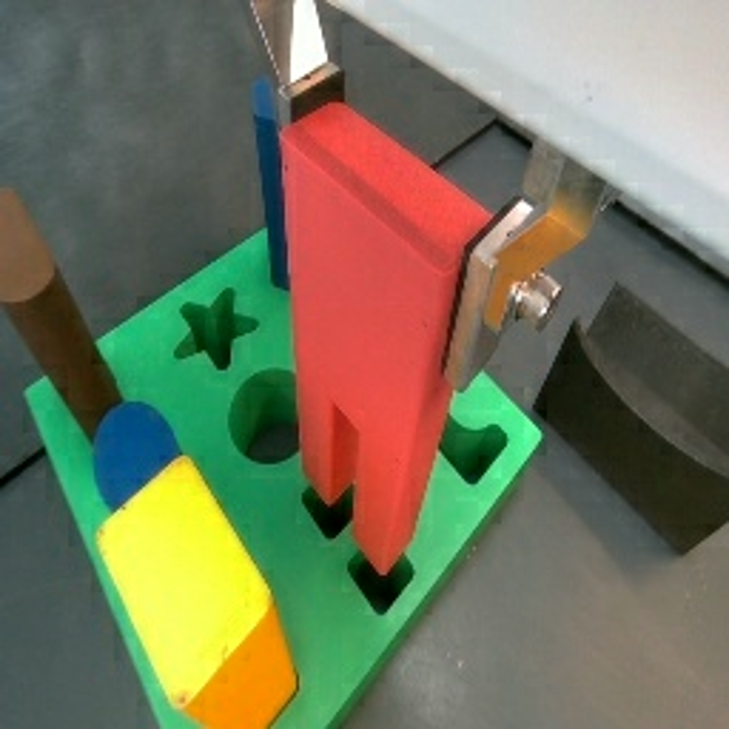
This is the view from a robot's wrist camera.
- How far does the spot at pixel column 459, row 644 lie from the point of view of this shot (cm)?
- About 26.3 cm from the camera.
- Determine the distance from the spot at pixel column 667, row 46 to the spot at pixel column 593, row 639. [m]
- Straight line: 0.281 m.
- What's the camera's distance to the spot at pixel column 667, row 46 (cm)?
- 5.7 cm from the camera.
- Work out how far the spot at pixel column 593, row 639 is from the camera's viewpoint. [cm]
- About 26.7 cm from the camera.
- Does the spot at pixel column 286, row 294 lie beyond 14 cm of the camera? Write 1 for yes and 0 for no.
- 1
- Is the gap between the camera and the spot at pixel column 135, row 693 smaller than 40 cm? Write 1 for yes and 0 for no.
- 1
